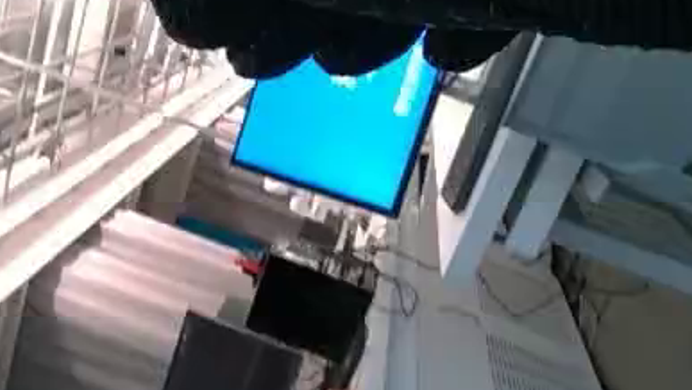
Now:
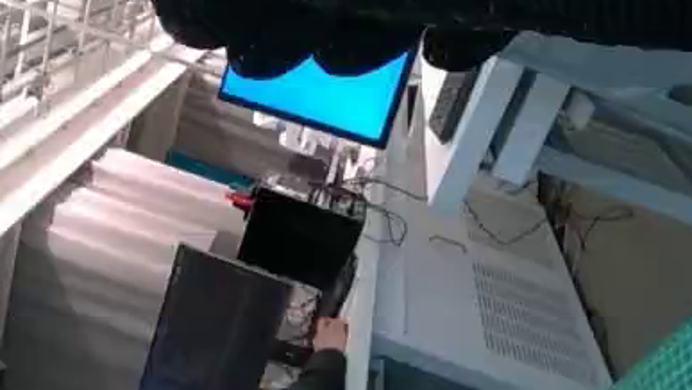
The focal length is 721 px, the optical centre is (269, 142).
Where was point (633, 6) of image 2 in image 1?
on the gripper
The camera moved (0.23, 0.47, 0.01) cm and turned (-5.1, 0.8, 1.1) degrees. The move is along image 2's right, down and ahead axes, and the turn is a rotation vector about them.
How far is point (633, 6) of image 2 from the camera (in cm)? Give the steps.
In image 1: it moves with the camera, so can't triangulate
Depth ≈ 6.2 cm
